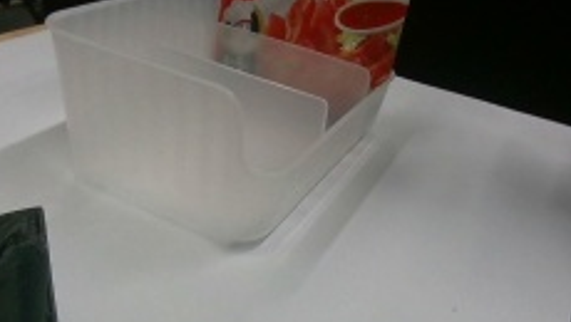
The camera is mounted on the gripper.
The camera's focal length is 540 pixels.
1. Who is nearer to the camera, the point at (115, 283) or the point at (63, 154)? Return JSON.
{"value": "point at (115, 283)"}
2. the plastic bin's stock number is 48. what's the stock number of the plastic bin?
the plastic bin's stock number is 48.
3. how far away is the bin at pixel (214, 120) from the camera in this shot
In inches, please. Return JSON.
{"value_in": 9.5}
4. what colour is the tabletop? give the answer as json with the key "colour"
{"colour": "white"}
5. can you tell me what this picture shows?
a frosted see-through plastic bin with dividers sits on a white table, with a red printed packet inside it and a dark green object at the left edge.
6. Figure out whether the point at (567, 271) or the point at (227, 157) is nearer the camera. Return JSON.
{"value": "point at (227, 157)"}
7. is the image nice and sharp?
no, it's a bit blurry and grainy.
